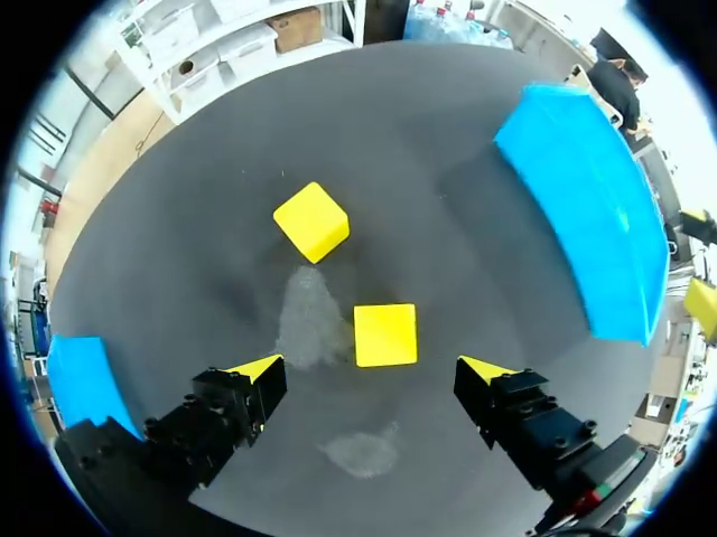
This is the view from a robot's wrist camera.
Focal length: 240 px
> How much jaw opening does the yellow cube require? [cm] Round it.
3
